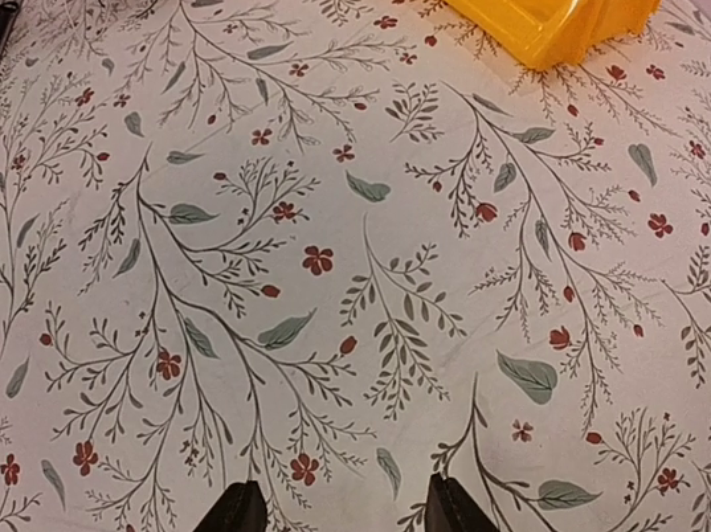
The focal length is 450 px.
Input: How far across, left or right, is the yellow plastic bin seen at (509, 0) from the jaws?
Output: Seen from the wrist camera, the yellow plastic bin seen at (509, 0) is offset from the fingertips by 111 mm right.
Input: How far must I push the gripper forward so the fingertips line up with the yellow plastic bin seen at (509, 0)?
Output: Ignoring sideways offset, the yellow plastic bin seen at (509, 0) is ahead of the fingertips along the gripper's pointing direction by 227 mm.
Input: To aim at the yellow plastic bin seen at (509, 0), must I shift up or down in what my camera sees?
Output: The gripper, to aim squarely at the yellow plastic bin seen at (509, 0), must move in the image up.
